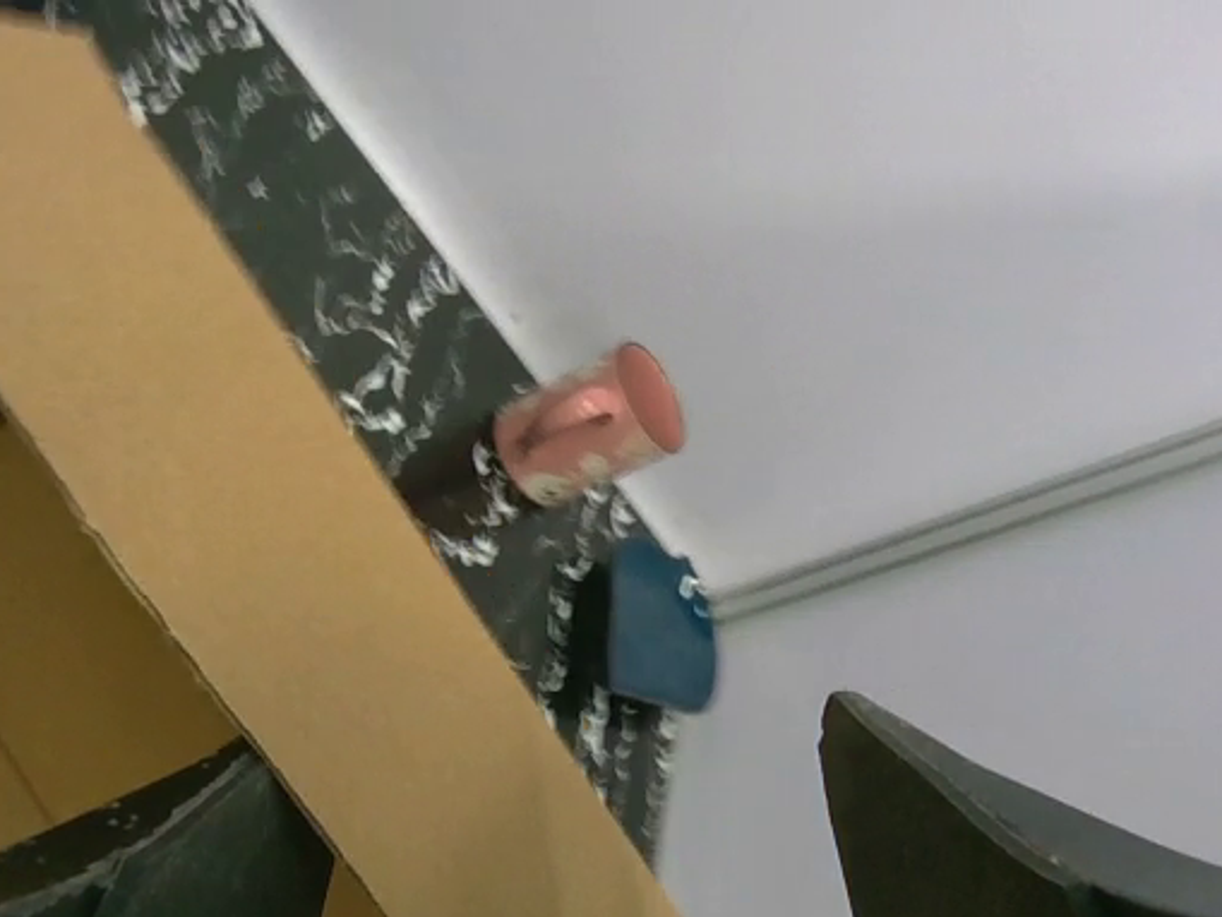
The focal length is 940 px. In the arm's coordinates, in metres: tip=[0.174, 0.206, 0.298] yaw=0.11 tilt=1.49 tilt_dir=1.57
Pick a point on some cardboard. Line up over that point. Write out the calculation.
Cardboard: pixel (37, 222)
Where the gripper would land: (498, 736)
Error right in the image ~ -0.089 m
Error up in the image ~ 0.047 m
Image right, in the arm's axes = (cos(yaw), sin(yaw)) = (cos(0.11), sin(0.11)) = (0.994, 0.110)
Image up, in the arm's axes = (-sin(yaw), cos(yaw)) = (-0.110, 0.994)
Move = error right * image right + error up * image up = -0.089 * (0.994, 0.110) + 0.047 * (-0.110, 0.994) = (-0.094, 0.037) m
New position = tip + move = (0.174, 0.206) + (-0.094, 0.037) = (0.080, 0.243) m
Length of the move = sqrt((-0.094)**2 + 0.037**2) = 0.101 m
Lined up before moving (within 0.02 m)? 0.101 >= 0.02, so no
